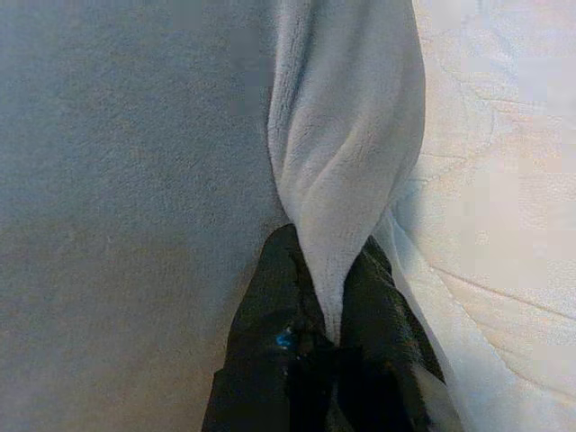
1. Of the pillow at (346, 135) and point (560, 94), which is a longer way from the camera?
point (560, 94)
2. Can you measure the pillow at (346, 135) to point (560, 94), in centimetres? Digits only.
17.6
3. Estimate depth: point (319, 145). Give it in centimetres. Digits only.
8.8
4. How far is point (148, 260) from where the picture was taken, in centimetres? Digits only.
8.0
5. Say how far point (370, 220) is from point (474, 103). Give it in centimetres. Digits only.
16.8
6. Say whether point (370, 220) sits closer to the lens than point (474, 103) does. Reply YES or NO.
YES
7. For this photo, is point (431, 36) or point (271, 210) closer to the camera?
point (271, 210)
